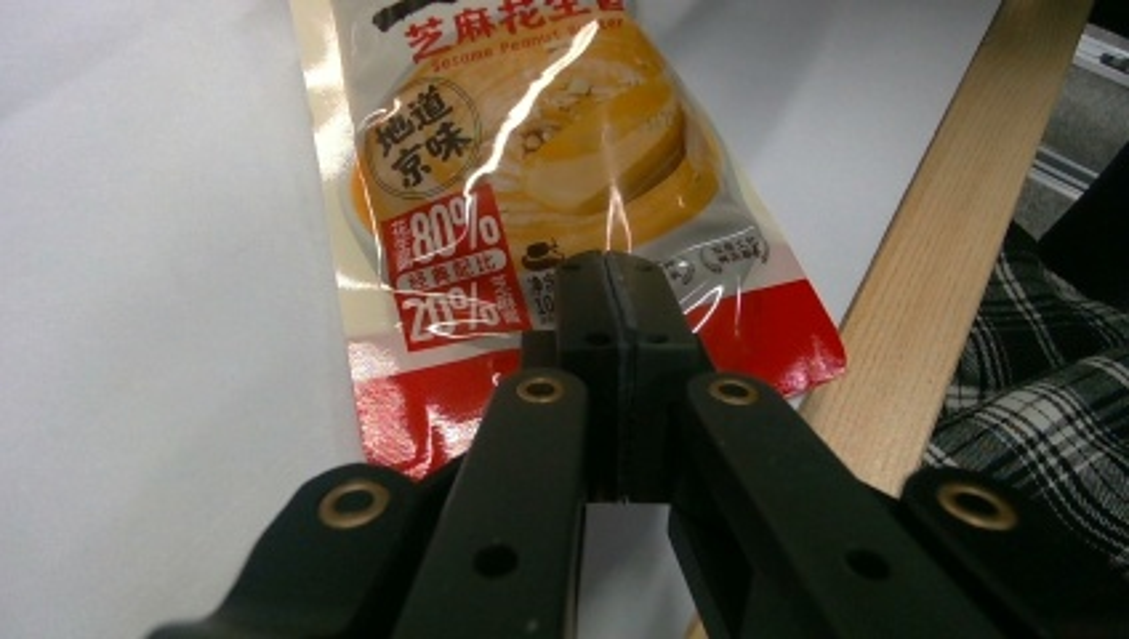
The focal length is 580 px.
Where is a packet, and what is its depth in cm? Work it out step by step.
Location: (520, 145)
Edges: (333, 242), (741, 177)
Size in pixels = √((741 − 333)² + (242 − 177)²) = 413 px
Actual size ≈ 8.6 cm
Depth = focal length × actual size / size in pixels = 580 × 8.6 / 413 = 12.1 cm
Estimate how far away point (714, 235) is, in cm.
11.6
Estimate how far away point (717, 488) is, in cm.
6.4
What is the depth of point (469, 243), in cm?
11.3
